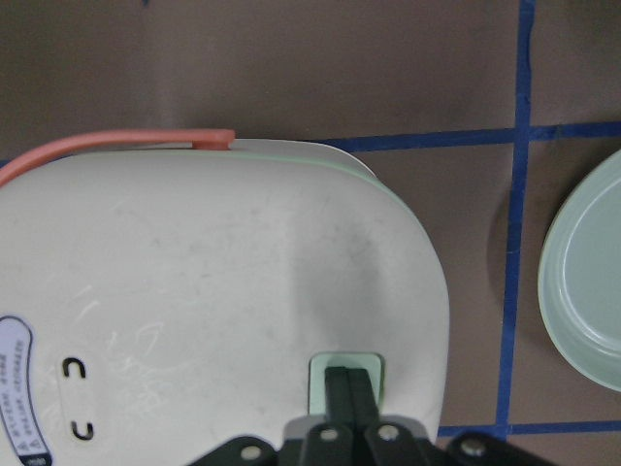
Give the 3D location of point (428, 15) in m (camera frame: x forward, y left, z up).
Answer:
(0.288, -0.072, 0.138)

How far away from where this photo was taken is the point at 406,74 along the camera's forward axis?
0.30m

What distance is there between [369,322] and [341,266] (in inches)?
0.86

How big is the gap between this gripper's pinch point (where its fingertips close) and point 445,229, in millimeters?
195

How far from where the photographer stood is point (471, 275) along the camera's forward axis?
33.4 cm

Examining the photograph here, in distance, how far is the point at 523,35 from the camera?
28.9 cm

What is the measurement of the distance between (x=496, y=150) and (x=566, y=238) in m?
0.08

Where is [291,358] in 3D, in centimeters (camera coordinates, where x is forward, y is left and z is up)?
(15.1, 0.8, -4.3)

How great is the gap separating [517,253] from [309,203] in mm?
239

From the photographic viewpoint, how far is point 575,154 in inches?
12.13

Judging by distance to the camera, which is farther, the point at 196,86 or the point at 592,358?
the point at 592,358

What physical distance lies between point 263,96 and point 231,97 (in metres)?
0.02

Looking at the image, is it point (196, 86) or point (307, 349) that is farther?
point (196, 86)

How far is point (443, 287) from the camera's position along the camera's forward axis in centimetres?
16.1

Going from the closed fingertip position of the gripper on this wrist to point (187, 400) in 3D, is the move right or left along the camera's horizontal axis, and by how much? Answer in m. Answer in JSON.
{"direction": "left", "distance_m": 0.056}

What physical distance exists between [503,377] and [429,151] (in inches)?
7.50

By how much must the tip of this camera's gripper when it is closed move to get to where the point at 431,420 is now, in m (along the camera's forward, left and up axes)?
(0.005, -0.031, -0.010)

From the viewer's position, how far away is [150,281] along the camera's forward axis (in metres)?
0.15

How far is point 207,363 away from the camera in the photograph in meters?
0.15

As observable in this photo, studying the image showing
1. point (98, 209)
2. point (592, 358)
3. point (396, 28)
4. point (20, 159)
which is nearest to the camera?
point (98, 209)

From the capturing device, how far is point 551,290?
12.44 inches

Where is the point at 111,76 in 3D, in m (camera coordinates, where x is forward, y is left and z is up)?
(0.305, 0.140, 0.105)

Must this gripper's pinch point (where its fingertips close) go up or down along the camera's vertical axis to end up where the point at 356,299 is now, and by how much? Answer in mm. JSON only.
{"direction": "up", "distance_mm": 37}

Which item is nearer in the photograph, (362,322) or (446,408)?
(362,322)

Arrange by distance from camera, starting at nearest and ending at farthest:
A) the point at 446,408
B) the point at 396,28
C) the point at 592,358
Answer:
the point at 396,28
the point at 592,358
the point at 446,408

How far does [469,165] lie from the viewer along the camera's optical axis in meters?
0.31

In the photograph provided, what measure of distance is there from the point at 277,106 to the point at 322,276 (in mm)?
192
